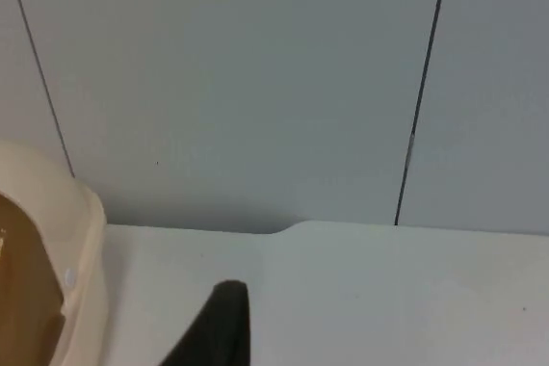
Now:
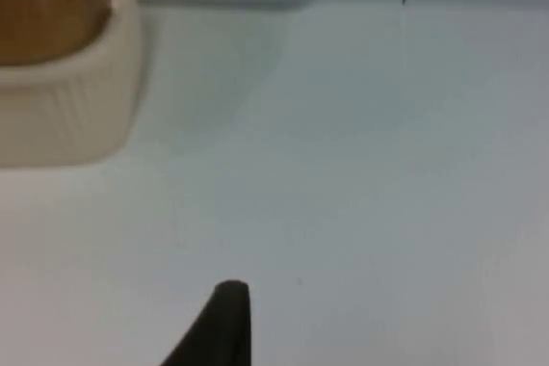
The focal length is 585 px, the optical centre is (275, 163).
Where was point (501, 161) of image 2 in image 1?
out of view
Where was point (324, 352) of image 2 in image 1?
out of view
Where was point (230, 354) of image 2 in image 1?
on the gripper
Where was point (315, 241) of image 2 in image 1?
out of view
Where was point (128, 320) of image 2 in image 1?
out of view
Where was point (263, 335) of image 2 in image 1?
out of view
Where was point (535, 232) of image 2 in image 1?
out of view
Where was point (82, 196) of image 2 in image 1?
out of view
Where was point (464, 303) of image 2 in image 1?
out of view
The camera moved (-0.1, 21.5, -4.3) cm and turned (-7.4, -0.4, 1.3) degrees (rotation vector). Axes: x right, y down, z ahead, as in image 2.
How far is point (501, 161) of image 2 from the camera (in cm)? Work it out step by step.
Match in image 1: out of view, so can't triangulate
Depth by eye ≈ 48.3 cm
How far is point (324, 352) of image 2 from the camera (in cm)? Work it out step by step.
Match in image 1: out of view, so can't triangulate
Depth by eye ≈ 37.2 cm
